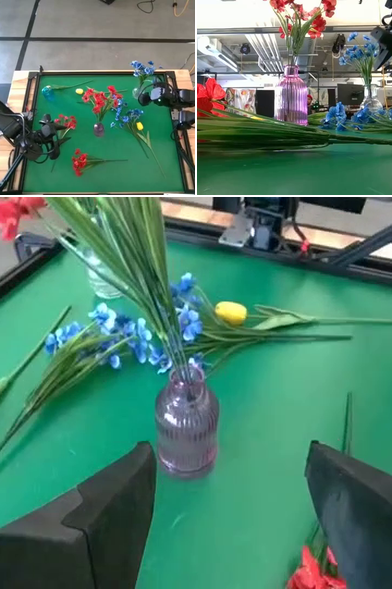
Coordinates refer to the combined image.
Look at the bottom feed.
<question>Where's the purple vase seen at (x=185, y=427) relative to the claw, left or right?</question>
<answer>left</answer>
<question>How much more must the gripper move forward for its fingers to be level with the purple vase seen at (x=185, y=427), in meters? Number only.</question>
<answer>0.188</answer>
